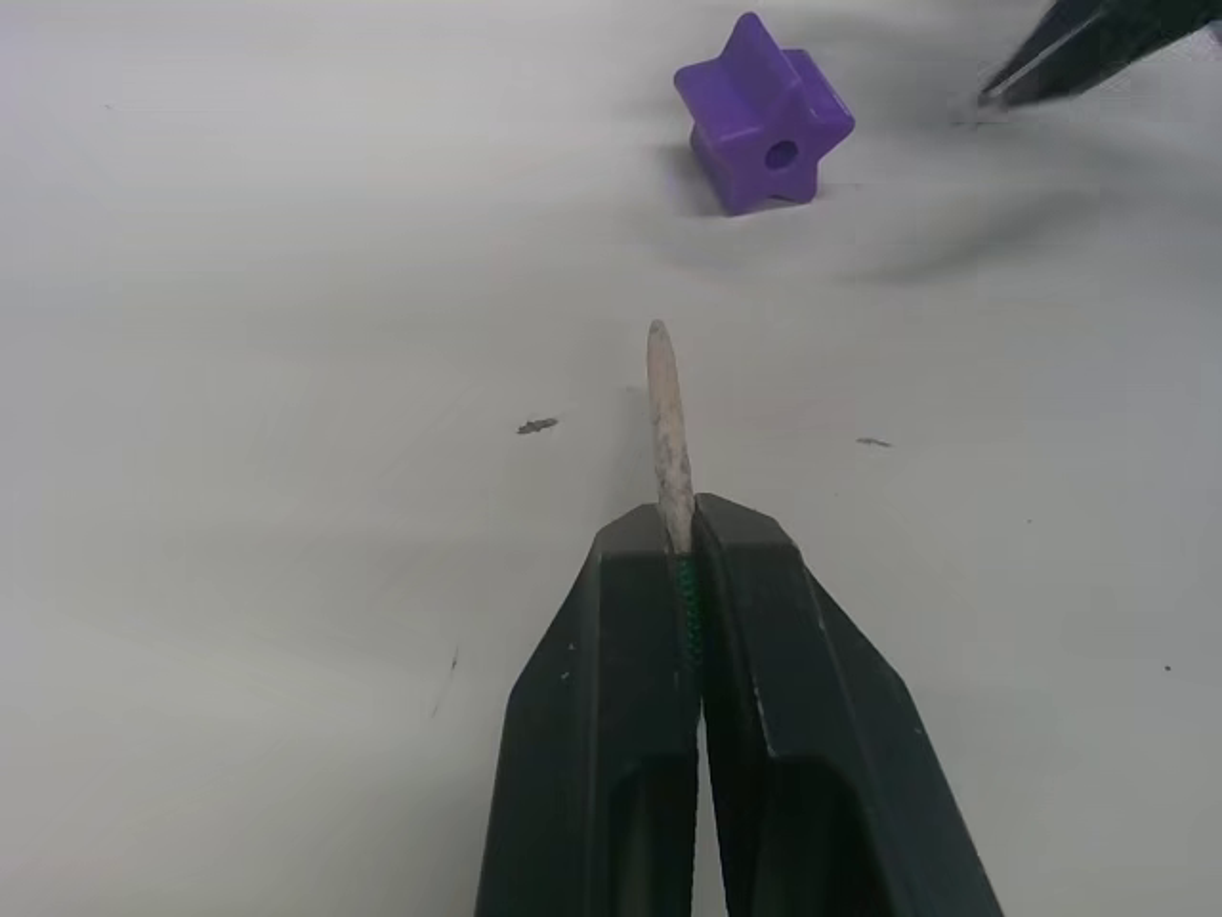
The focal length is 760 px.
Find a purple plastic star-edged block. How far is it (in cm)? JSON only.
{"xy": [770, 115], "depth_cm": 15.8}
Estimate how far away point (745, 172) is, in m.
0.166
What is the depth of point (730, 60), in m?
0.169
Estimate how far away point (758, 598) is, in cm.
7.0
